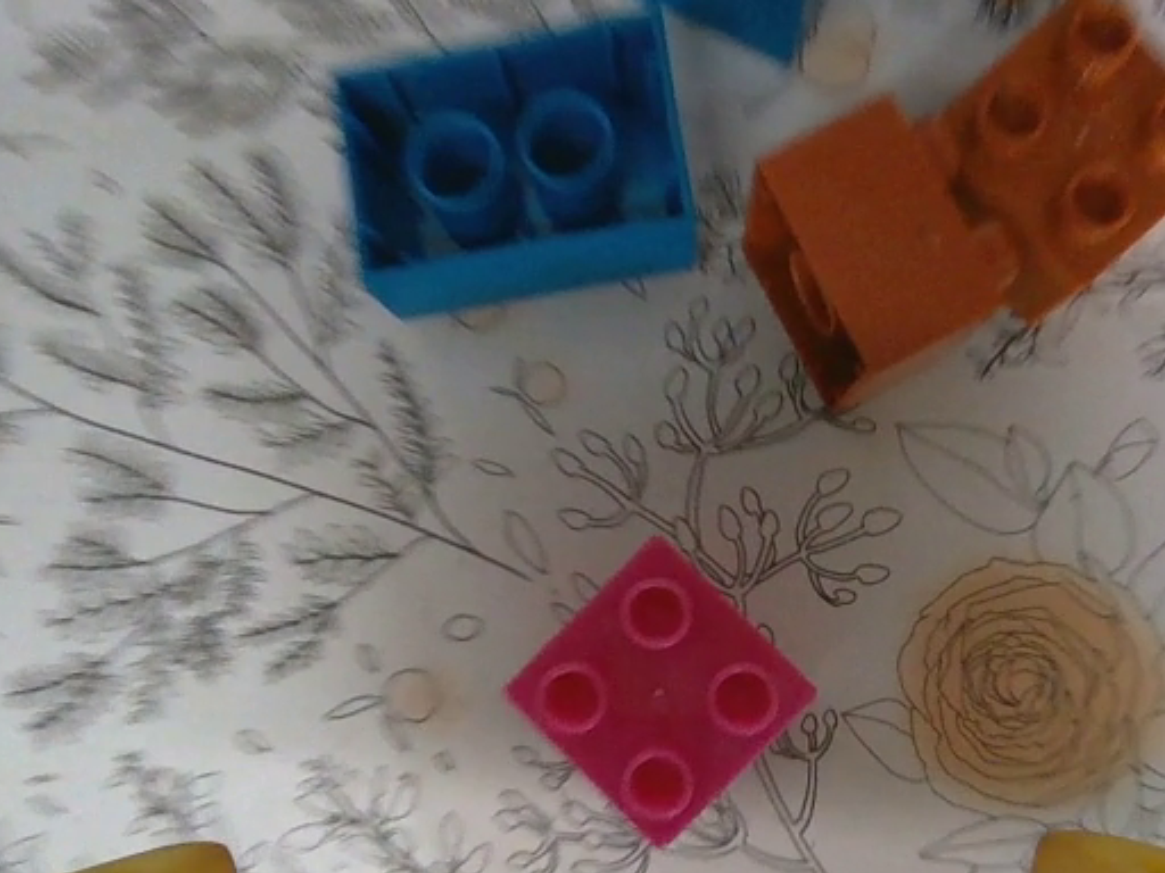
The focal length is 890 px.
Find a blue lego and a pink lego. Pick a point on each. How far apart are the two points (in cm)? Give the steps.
Blue lego: at (517, 160), depth ≈ 13.4 cm
Pink lego: at (663, 689), depth ≈ 12.1 cm
Gap in the image plane ≈ 8.1 cm
Depth gap = 13.4 − 12.1 = 1.3 cm
Total distance = √(gap in the image plane² + depth gap²) = √(8.1² + 1.3²) = 8.2 cm
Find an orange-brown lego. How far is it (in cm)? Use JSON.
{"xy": [984, 192], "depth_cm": 11.7}
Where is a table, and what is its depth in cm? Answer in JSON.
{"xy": [235, 571], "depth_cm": 14.7}
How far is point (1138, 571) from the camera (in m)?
0.14
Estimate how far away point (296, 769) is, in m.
0.14
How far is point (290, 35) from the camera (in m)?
0.15
